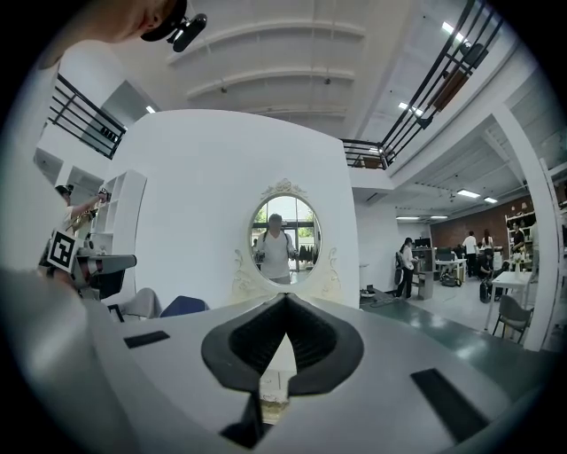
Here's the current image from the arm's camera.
[request] What's the range from the camera to the spot at pixel [370, 113]? Report lengths in centimetres. Answer in JSON.
[reply] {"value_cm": 292.6}
[request] Find the distance between the spot at pixel [296, 262] and the camera. Report lengths in centimetres. Answer in JSON.
[reply] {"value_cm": 80.4}
[request] Can you measure the spot at pixel [317, 216] to the spot at pixel [330, 293]? Report lengths in centimetres. Answer in JSON.
[reply] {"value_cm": 47.4}
[request] How big is the depth gap between the spot at pixel [168, 238] and the spot at pixel [330, 293]? Report lengths in centimetres. Answer in JSON.
[reply] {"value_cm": 11.9}
[request] Work out whether the spot at pixel [317, 216] or the spot at pixel [382, 270] is the more distant one. Answer in JSON.
[reply] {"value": "spot at pixel [382, 270]"}
